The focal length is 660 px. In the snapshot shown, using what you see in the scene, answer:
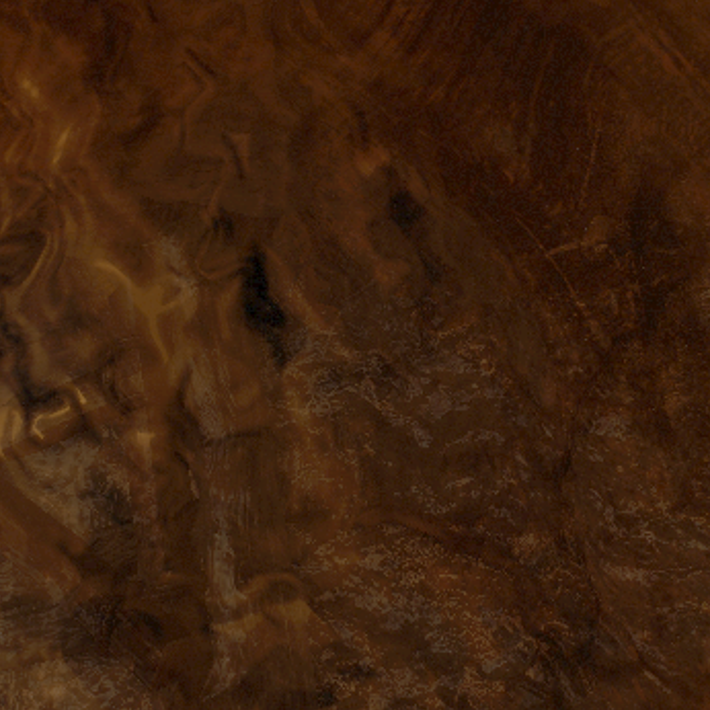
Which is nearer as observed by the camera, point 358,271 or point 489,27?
point 489,27

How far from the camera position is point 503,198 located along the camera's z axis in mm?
2286

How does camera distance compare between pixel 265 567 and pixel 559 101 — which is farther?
pixel 265 567

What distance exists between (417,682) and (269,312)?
1842 mm

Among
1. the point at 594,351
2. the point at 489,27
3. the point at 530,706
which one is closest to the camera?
the point at 489,27

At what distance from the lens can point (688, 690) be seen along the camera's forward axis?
231 centimetres

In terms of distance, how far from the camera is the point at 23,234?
9.76 ft

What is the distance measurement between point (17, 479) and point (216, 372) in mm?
2495

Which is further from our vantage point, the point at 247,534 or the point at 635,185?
the point at 247,534

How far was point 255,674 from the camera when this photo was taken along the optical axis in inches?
98.9

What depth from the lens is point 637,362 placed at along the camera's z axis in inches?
93.0

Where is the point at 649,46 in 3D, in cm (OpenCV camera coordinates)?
(102, -107, 213)

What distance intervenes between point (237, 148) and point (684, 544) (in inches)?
88.5

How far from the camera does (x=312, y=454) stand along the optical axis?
3205 millimetres

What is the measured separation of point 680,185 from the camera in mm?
2411

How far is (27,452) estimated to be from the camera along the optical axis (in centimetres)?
355

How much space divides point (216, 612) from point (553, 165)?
6.83 feet

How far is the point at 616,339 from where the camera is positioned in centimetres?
235

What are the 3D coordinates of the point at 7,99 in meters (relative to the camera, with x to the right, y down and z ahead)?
(-1.08, -0.80, 2.03)

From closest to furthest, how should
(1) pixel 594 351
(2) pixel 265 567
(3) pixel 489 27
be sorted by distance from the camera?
1. (3) pixel 489 27
2. (1) pixel 594 351
3. (2) pixel 265 567

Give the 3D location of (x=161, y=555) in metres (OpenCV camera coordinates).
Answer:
(-0.80, 0.82, 2.88)

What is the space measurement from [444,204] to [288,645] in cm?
178

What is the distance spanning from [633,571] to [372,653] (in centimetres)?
133
